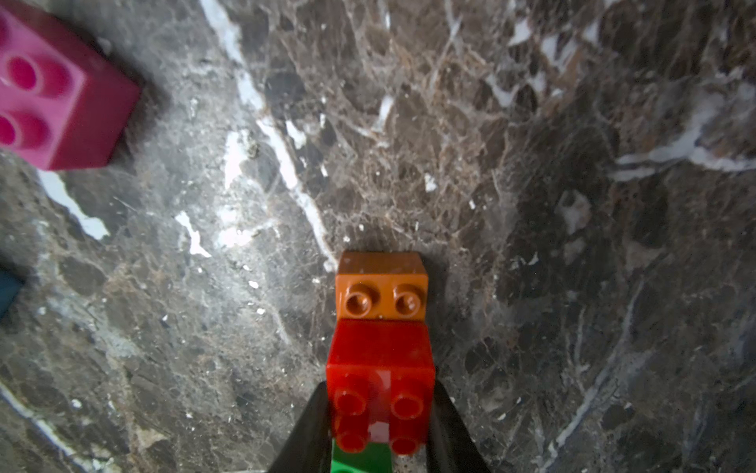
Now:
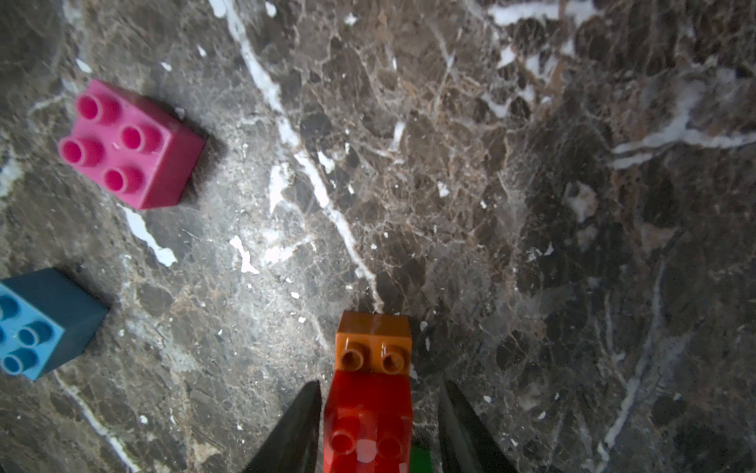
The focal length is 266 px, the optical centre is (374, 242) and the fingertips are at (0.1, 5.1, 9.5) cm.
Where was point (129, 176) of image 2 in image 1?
[24, 126]
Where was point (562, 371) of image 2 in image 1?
[527, 377]
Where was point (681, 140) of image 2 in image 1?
[686, 158]
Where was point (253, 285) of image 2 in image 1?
[204, 270]
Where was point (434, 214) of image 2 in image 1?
[418, 209]
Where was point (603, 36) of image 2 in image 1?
[631, 25]
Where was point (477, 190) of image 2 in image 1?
[467, 188]
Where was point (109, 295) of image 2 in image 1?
[22, 266]
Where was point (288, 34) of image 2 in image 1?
out of view
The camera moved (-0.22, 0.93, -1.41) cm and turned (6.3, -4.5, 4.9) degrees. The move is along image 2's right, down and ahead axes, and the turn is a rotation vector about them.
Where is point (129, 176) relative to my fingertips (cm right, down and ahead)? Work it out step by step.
Match in image 1: (24, 126)
Lens distortion: small
With the camera's turn undone = (24, 126) rotated by (-6.3, 4.5, -4.9) degrees = (79, 193)
Disparity in x = 79 − 129 = -50 px
Pixels from centre = 79 − 374 = -295 px
Depth = (focal length × move right − pixels from centre × move ahead) / disparity = (266 × (-0.22) − (-295) × (-1.41)) / (-50) = (-58.52 − 415.95) / (-50) = -474.47 / (-50) = 9.5 cm
Right of the camera ≈ -8.8 cm
Down from the camera ≈ -2.2 cm
Offset = (right, down, depth) − fingertips = (-8.8, -2.2, 9.5) − (0.1, 5.1, 9.5) = (-8.9, -7.3, 0.0) cm
Between the fingers? no
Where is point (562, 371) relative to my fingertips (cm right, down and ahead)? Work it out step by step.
Match in image 1: (527, 377)
Lens distortion: small
With the camera's turn undone = (527, 377) rotated by (-6.3, 4.5, -4.9) degrees = (581, 408)
Disparity in y = 408 − 371 = 37 px
Pixels from centre = 408 − 242 = 166 px
Depth = (focal length × move down − pixels from centre × move ahead) / disparity = (266 × 0.93 − 166 × (-1.41)) / 37 = (247.38 − (-234.06)) / 37 = 481.44 / 37 = 13.0 cm
Right of the camera ≈ 9.2 cm
Down from the camera ≈ 5.9 cm
Offset = (right, down, depth) − fingertips = (9.2, 5.9, 13.0) − (0.1, 5.1, 9.5) = (9.1, 0.8, 3.5) cm
Between the fingers? no
